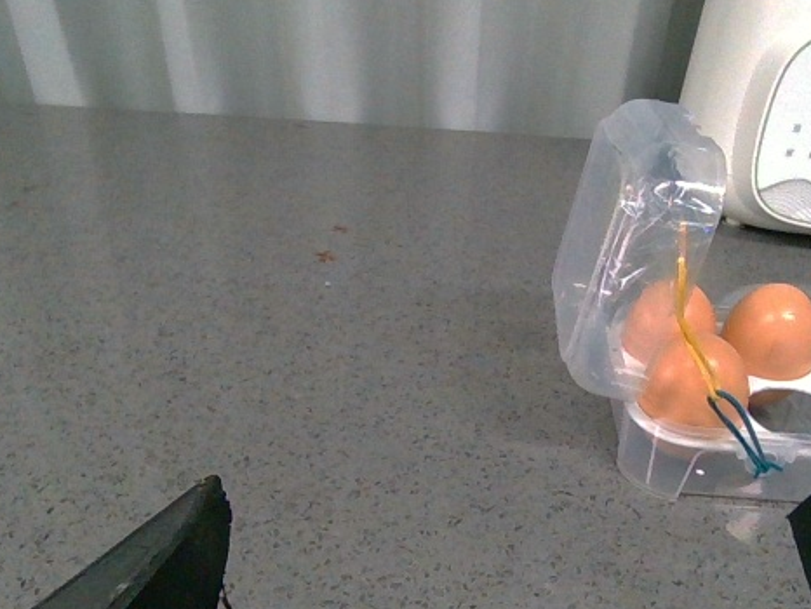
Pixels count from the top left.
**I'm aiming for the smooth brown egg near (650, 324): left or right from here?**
right

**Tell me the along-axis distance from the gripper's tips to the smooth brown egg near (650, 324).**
14.6 centimeters

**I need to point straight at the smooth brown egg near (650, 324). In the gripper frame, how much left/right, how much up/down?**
right 6.4 centimeters, then down 4.6 centimeters

